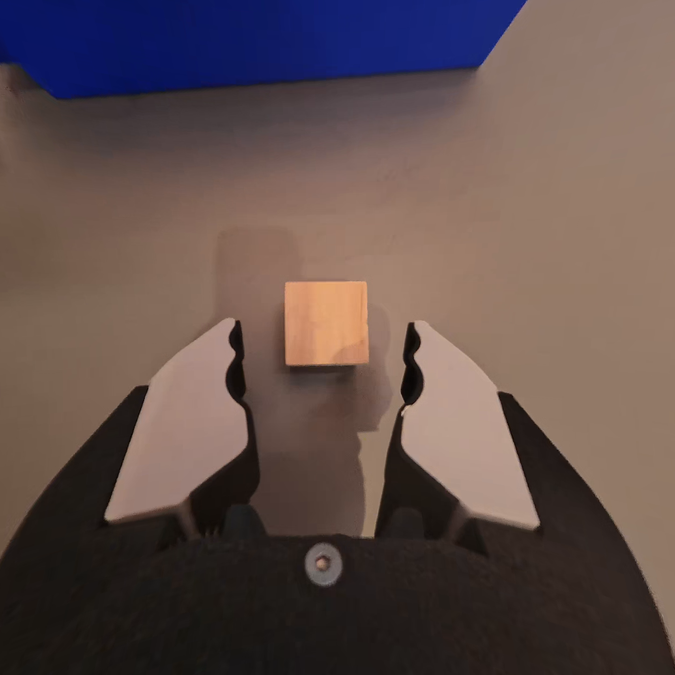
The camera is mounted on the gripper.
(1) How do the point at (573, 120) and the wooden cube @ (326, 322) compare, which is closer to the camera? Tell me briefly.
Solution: Going with the wooden cube @ (326, 322).
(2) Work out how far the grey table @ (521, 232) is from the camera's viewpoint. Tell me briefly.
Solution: 20.7 cm from the camera.
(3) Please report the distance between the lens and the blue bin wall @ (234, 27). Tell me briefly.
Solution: Depth: 15.9 cm.
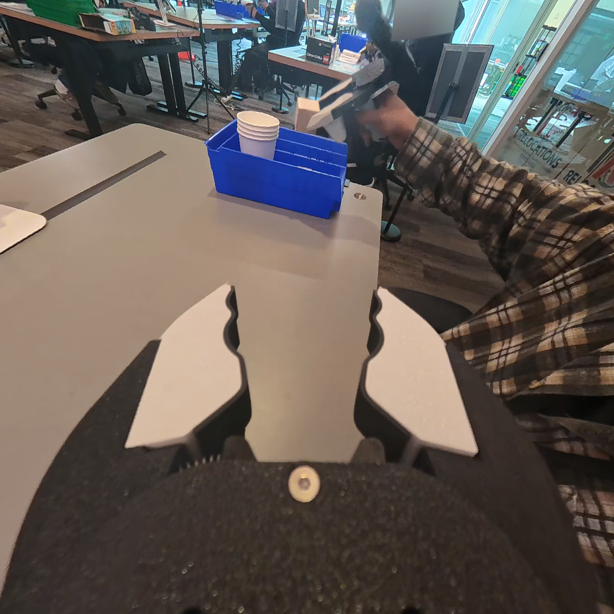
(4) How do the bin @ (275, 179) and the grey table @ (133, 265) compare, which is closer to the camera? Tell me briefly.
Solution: Going with the grey table.
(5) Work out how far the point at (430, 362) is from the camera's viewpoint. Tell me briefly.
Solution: 8.2 cm from the camera.
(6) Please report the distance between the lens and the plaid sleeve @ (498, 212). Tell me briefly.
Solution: Depth: 42.9 cm.
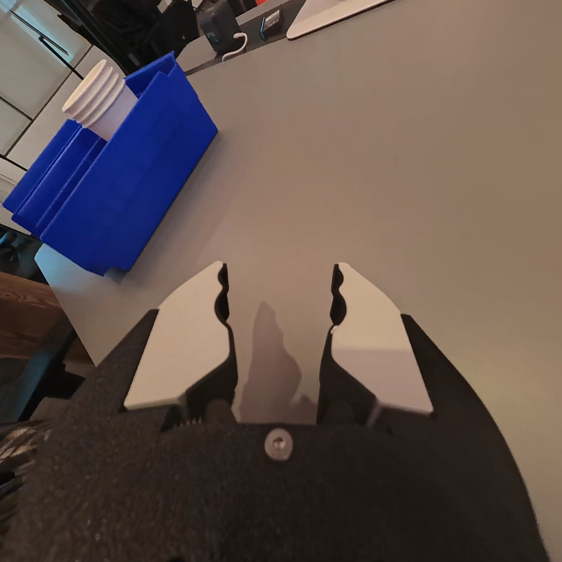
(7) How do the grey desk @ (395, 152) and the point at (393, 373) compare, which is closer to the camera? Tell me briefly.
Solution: Going with the point at (393, 373).
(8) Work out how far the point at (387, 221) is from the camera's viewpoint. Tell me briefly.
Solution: 18.2 cm from the camera.
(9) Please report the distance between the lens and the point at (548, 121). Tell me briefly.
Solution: Depth: 15.4 cm.
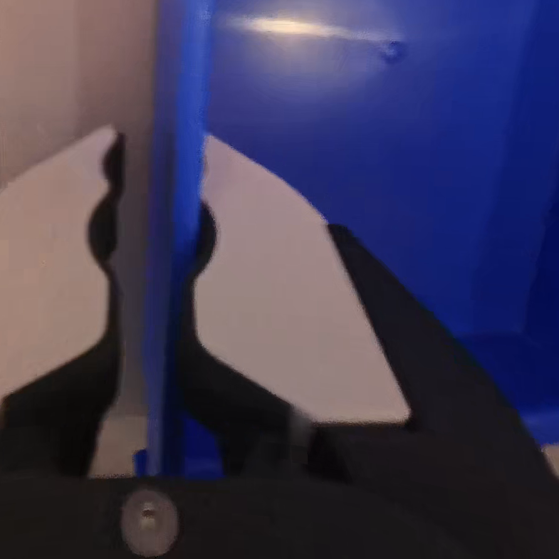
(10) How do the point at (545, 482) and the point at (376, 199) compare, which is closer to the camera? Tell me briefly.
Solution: Going with the point at (545, 482).
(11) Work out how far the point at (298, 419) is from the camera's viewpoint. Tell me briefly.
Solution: 7.0 cm from the camera.
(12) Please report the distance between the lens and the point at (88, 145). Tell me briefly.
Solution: Depth: 10.5 cm.
